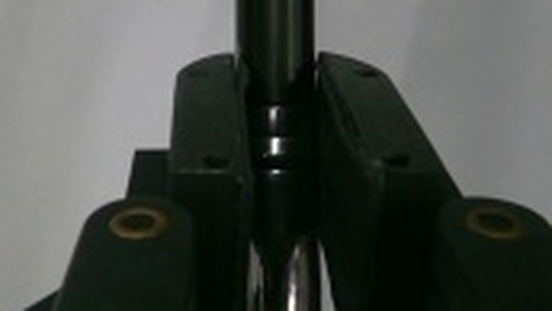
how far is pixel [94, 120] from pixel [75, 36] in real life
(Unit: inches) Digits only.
0.9
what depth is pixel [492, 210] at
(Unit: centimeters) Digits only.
7.5
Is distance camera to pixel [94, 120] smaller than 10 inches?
Yes
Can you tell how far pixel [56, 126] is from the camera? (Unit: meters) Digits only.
0.179
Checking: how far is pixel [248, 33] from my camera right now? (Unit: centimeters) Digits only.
9.0
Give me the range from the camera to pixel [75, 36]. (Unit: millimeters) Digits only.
183
